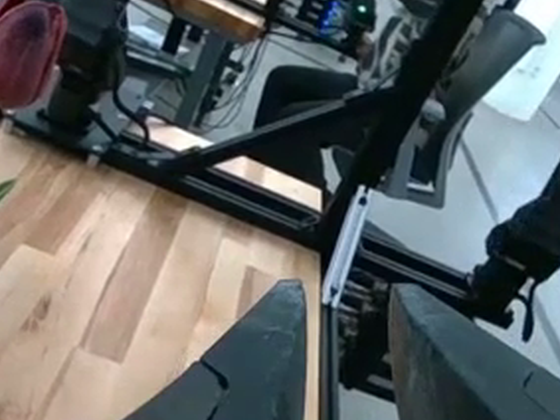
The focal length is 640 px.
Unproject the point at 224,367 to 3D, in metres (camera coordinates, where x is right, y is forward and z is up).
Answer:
(-0.006, 0.073, -0.018)

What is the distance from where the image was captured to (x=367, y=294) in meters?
0.87

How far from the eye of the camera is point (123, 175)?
800 millimetres

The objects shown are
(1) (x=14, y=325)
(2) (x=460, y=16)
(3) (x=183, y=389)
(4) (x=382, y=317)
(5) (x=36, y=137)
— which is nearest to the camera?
(3) (x=183, y=389)

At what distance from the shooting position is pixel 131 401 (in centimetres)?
52.1

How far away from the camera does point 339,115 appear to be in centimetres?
75.3

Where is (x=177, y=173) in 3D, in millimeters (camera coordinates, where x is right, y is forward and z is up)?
(-129, 812, 46)

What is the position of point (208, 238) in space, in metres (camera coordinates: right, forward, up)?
(-0.084, 0.763, -0.034)

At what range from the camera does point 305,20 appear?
2580 mm

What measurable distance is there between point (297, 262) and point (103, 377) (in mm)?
328

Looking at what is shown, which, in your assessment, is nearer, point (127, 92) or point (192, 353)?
point (192, 353)

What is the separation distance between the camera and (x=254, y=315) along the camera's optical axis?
3.59 inches

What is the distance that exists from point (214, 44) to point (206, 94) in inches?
6.22

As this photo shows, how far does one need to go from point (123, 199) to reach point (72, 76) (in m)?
0.16

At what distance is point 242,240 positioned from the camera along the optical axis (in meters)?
0.79

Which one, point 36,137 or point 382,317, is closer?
point 36,137

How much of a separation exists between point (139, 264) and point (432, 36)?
0.39 meters

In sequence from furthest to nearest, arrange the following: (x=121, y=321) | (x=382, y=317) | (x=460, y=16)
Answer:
(x=382, y=317)
(x=460, y=16)
(x=121, y=321)

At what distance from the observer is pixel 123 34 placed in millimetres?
745

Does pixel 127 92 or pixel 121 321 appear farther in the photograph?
pixel 127 92

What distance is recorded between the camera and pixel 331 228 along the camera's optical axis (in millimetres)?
814

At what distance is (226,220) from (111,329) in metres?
0.27

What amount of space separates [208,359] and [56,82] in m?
0.77
